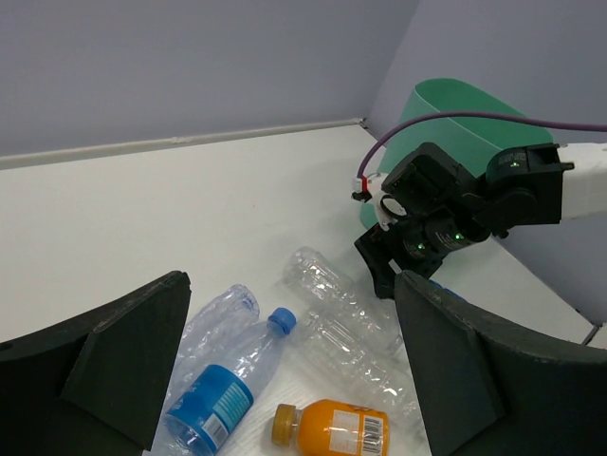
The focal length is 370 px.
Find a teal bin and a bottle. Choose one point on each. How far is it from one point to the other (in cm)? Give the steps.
Teal bin: at (470, 140), depth ~ 47.6 cm
Bottle: at (207, 413), depth ~ 34.7 cm
Offset across the image ~ 42.1 cm
Depth offset = 47.6 - 34.7 = 12.9 cm
Total distance = sqrt(offset across the image**2 + depth offset**2) = sqrt(42.1**2 + 12.9**2) = 44.0 cm
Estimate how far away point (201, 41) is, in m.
0.636
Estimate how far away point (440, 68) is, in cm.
86.3
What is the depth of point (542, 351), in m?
0.063
